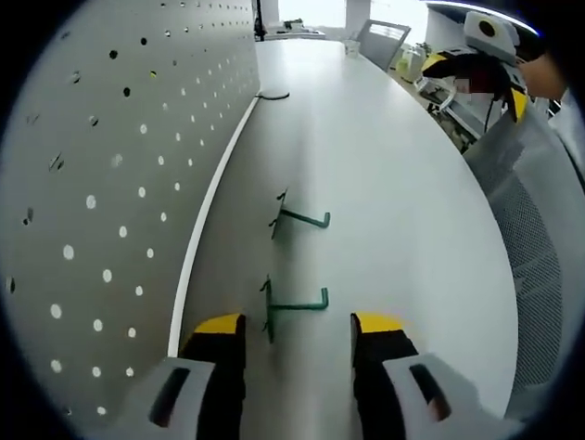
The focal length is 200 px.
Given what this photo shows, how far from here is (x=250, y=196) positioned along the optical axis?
0.583 feet

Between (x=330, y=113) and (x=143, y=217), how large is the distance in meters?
0.275

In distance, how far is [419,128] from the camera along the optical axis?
0.836 feet

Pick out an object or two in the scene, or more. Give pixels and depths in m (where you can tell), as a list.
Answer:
- white table (405, 201): 0.171 m
- black cable (278, 97)
- grey mesh chair (535, 229)
- upright white pegboard (108, 184)

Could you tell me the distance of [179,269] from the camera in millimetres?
126

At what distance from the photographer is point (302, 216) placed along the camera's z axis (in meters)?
0.162

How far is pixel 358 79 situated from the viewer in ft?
1.257

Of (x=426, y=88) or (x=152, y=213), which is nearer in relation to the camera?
(x=152, y=213)

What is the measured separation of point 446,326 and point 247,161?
0.250m

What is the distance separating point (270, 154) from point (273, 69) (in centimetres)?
42.3

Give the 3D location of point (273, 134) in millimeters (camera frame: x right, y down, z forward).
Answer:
(-24, -109, 233)

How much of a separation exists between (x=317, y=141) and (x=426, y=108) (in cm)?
262.5

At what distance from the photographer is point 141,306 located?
0.080 m

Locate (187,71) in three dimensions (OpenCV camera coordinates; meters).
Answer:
(-0.080, -0.113, 0.101)

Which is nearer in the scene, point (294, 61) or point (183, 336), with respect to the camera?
point (183, 336)

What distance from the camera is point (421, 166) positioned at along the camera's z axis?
200 mm

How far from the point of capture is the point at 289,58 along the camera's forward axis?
0.527 meters

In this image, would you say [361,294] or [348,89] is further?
[348,89]
